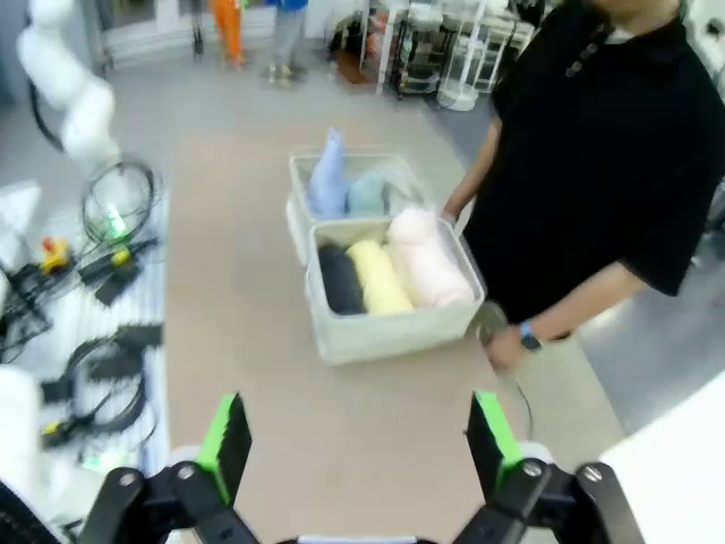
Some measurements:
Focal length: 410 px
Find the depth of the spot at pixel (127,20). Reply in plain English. Seen from the camera, the spot at pixel (127,20) lies at a depth of 121 inches.
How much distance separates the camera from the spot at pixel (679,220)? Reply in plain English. From where the picture was taken, the spot at pixel (679,220) is about 19 inches away.
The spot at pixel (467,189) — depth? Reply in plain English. Along the camera's viewing axis, the spot at pixel (467,189) is 39 inches out.
